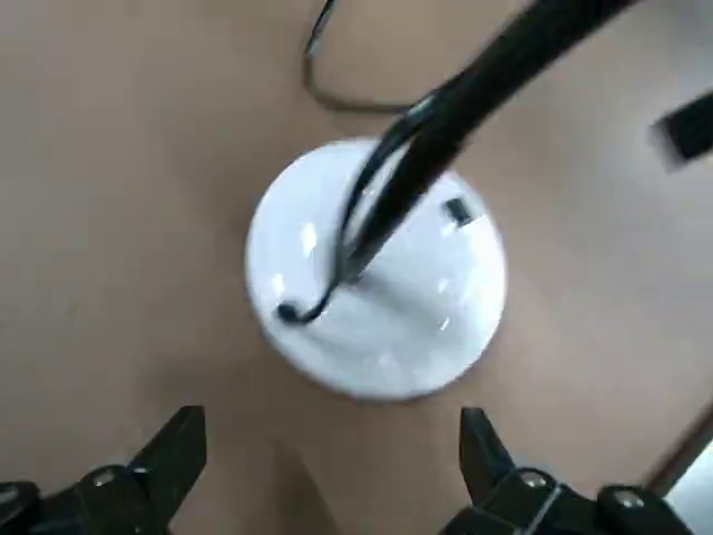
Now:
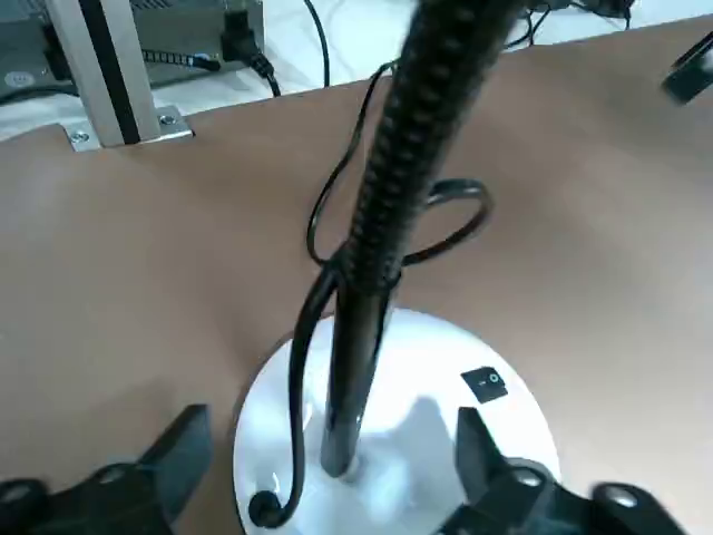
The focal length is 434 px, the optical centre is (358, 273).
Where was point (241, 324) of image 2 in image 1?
[243, 148]
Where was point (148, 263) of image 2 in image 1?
[139, 77]
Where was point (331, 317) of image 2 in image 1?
[328, 145]
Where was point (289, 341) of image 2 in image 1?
[291, 166]
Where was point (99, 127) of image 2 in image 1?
out of view
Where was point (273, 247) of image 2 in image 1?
[266, 69]
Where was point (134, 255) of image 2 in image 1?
[122, 67]
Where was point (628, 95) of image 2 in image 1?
out of view
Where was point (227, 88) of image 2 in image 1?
out of view
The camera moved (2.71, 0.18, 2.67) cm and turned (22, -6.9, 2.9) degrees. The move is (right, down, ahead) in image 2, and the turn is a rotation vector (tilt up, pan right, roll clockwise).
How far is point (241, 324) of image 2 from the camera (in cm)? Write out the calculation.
Match in image 1: (243, 148)
Lens distortion: small
Without the rotation = (243, 148) rotated by (-22, 6.9, -2.9) degrees = (299, 323)
Shift in x = 299 - 241 = 58 px
Pixels from centre = 299 - 358 = -59 px
Depth = (focal length * move right - pixels from centre * move ahead) / shift = (434 * 2.71 - (-59) * 2.67) / 58 = (1176.14 - (-157.53)) / 58 = 1333.67 / 58 = 23.0 cm
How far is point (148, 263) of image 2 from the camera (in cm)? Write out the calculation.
Match in image 1: (139, 77)
Lens distortion: small
Without the rotation = (139, 77) rotated by (-22, 6.9, -2.9) degrees = (212, 269)
Shift in x = 212 - 148 = 64 px
Pixels from centre = 212 - 358 = -146 px
Depth = (focal length * move right - pixels from centre * move ahead) / shift = (434 * 2.71 - (-146) * 2.67) / 64 = (1176.14 - (-389.82)) / 64 = 1565.96 / 64 = 24.5 cm
